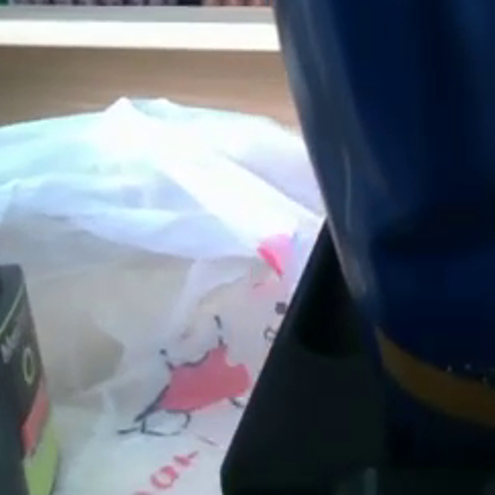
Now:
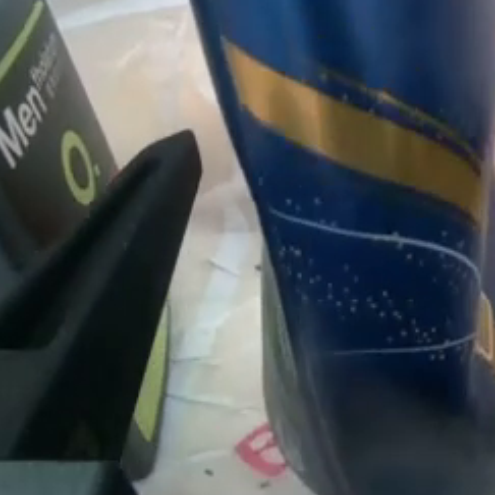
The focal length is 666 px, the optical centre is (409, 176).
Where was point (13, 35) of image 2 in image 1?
[12, 303]
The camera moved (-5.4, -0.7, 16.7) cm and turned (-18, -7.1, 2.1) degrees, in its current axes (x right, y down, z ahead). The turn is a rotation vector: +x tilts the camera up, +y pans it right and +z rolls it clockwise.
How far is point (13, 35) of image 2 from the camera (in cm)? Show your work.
In image 1: (12, 303)
Lens distortion: small
With the camera's turn undone = (12, 303) rotated by (18, 7.1, -2.1) degrees = (122, 102)
Shift in x = 122 - 13 = 109 px
Pixels from centre = 122 - 409 = -287 px
Depth = (focal length * move right - pixels from centre * move ahead) / shift = (666 * (-5.4) - (-287) * 16.7) / 109 = (-3596.4 - (-4792.9)) / 109 = 1196.5 / 109 = 11.0 cm
